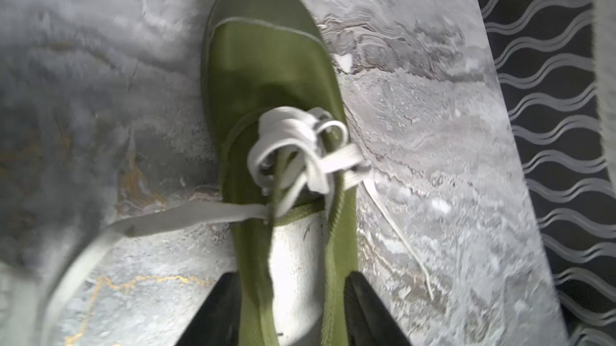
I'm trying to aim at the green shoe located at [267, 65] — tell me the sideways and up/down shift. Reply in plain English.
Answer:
Just 1.6 cm left and 4.3 cm up.
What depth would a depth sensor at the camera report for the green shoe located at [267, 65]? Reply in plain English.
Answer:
The camera is 17.6 cm from the green shoe located at [267, 65].
